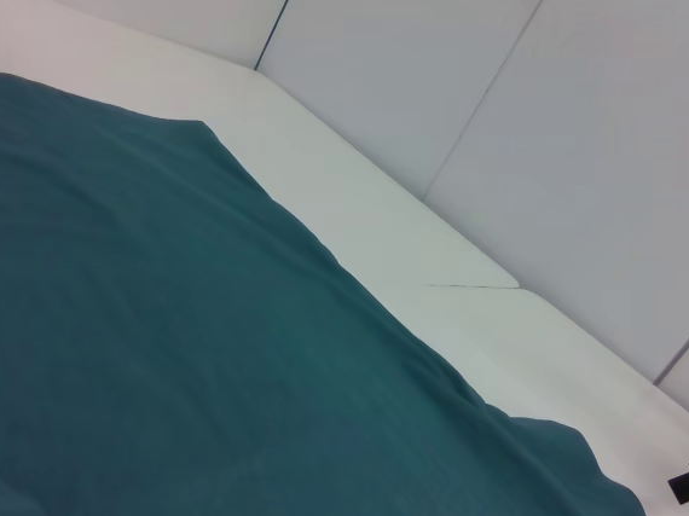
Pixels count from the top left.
- the spot at (575, 187) range from camera (centimeters): 87.9
- which farther the spot at (194, 330) vs the spot at (294, 187): spot at (294, 187)
- 3D distance between the spot at (575, 187) and the spot at (194, 330) (centimeters): 58.6
- the spot at (3, 314) vs the spot at (525, 470) closest: spot at (3, 314)
- nearest to cam (the spot at (325, 303)|the spot at (225, 90)): spot at (325, 303)
